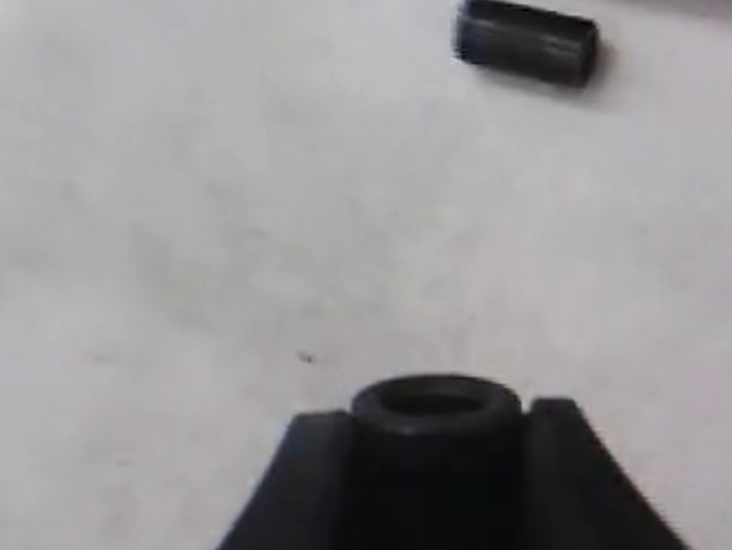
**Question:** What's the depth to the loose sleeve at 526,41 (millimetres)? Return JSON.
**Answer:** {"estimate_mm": 272}

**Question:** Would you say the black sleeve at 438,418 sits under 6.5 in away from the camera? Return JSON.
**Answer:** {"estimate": true}

